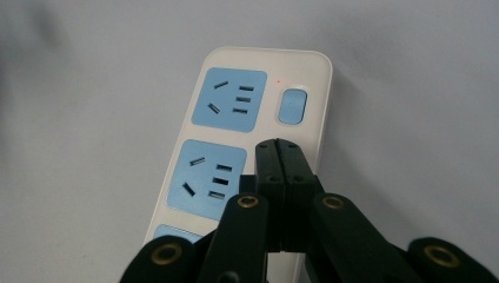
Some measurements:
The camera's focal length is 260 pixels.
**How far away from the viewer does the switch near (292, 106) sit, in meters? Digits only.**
0.120

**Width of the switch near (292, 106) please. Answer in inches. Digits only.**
0.4

